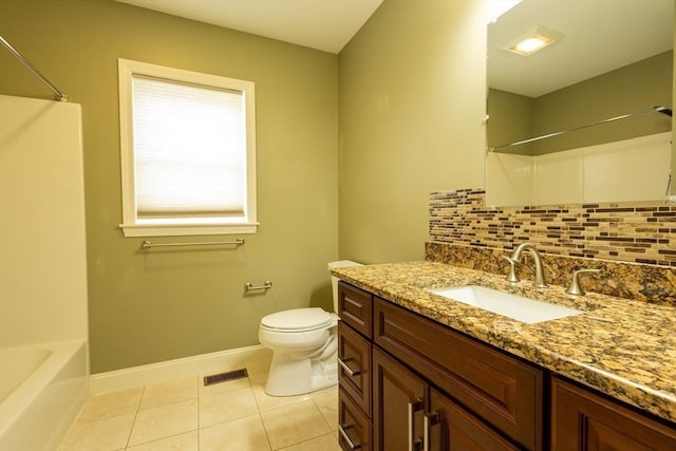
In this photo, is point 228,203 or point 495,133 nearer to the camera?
point 495,133

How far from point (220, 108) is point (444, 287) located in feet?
6.55

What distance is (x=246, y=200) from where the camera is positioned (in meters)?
2.33

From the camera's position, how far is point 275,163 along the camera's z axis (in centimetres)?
240

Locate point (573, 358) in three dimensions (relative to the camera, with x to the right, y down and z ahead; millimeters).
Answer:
(382, 216, 503)

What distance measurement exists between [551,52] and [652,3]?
26cm

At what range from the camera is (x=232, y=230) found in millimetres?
2271

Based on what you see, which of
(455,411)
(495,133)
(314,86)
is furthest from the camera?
(314,86)

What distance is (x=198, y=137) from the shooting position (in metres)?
2.19

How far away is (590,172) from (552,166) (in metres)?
0.13

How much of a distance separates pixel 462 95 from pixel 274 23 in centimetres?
153

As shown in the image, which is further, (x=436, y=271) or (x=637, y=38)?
(x=436, y=271)

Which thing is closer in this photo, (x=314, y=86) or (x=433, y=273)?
(x=433, y=273)

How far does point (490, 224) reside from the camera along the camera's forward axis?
1.31 meters

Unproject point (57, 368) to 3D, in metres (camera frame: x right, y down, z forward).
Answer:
(-1.40, 0.71, 1.55)

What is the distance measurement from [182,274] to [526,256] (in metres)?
2.07

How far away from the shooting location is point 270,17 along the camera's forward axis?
2.12m

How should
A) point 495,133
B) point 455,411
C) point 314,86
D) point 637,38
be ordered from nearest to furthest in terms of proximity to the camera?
point 455,411 → point 637,38 → point 495,133 → point 314,86

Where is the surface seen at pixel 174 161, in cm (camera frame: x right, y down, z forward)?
(-112, -44, 213)

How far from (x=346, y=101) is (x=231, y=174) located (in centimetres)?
107

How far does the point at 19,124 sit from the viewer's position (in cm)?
174

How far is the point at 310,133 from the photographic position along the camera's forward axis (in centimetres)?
252

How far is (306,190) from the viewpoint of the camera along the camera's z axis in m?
2.53
